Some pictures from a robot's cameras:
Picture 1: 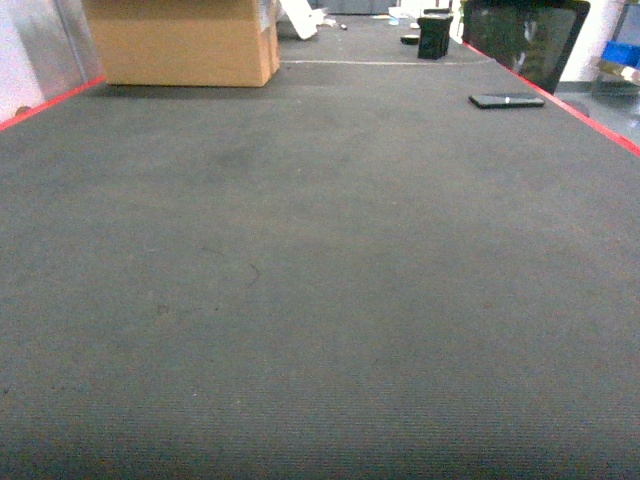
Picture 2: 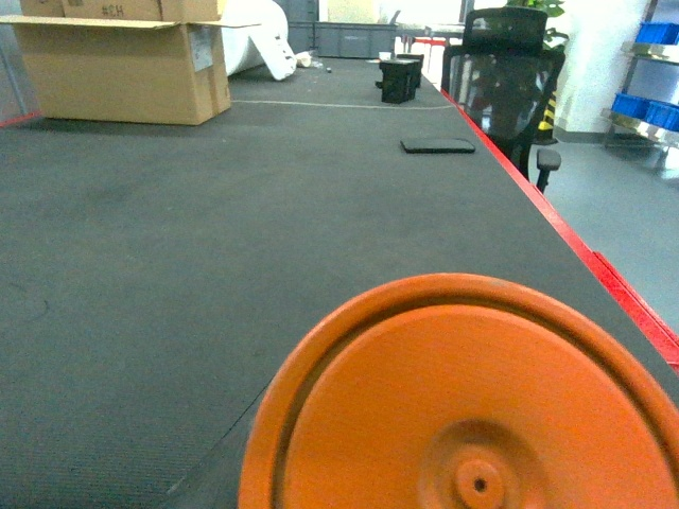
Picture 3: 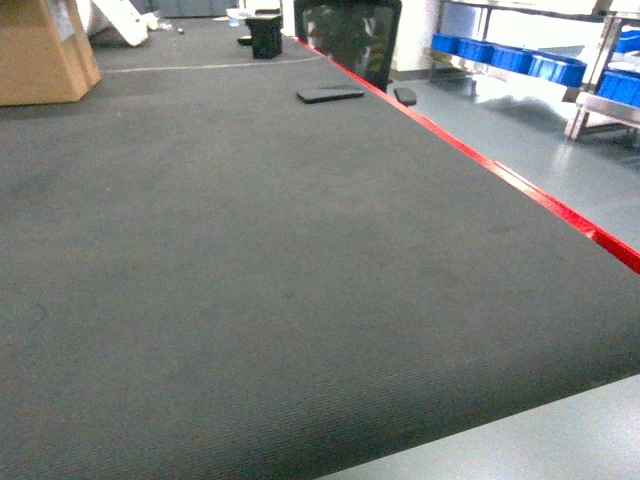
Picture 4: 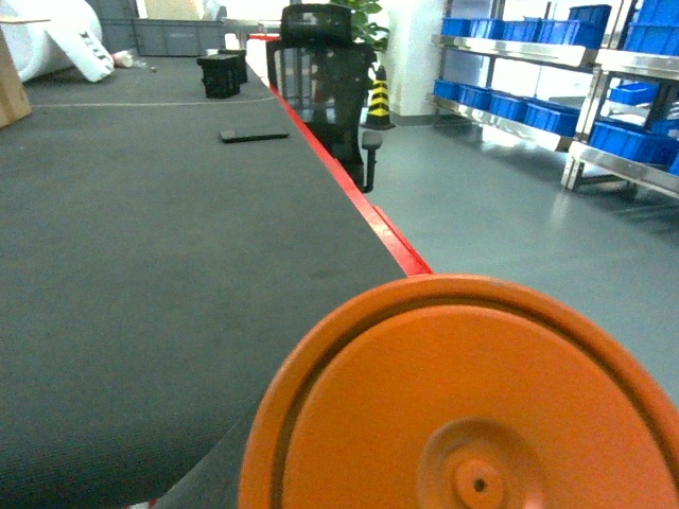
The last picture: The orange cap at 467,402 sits 0.07 m from the camera.
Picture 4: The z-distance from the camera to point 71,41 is 1.68 m.
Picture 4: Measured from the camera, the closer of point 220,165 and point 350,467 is point 350,467.
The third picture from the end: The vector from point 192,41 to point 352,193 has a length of 0.67 m.
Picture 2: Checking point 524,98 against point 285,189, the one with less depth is point 285,189.
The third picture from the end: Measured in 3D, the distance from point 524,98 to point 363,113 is 0.84 m.
